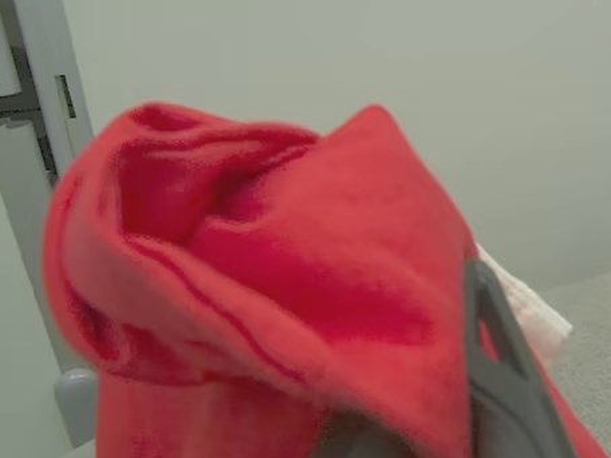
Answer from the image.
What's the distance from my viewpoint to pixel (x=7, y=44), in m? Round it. 0.56 meters.
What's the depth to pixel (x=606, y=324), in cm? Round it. 38 centimeters.
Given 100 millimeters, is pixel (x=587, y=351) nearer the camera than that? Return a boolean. False
